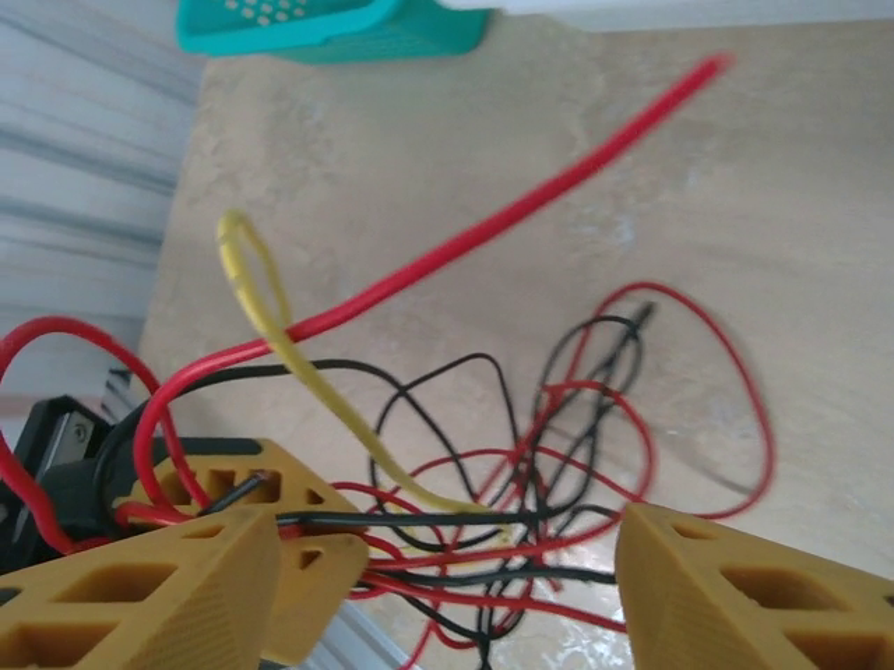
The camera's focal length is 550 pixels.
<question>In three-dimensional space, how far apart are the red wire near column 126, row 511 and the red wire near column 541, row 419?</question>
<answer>~23.0 cm</answer>
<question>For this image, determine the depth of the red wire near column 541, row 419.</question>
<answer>~32.4 cm</answer>
